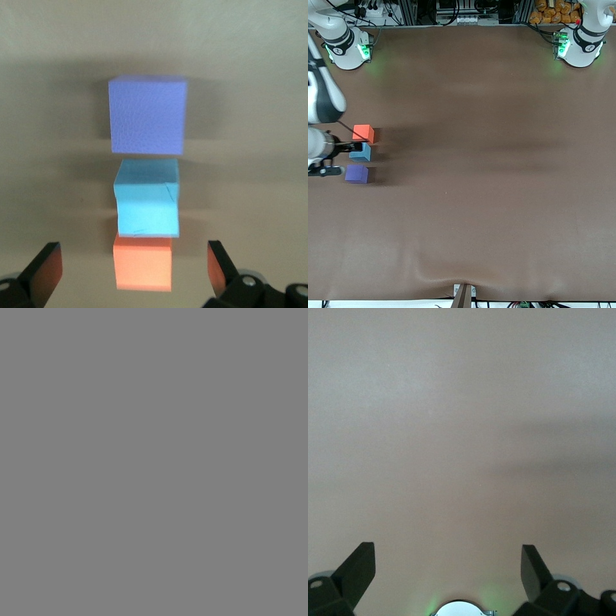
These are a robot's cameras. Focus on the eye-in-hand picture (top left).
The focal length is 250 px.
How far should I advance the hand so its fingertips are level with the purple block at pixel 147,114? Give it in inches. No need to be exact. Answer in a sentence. Measured along the approach axis, the fingertips are short of the purple block at pixel 147,114 by 2 in.
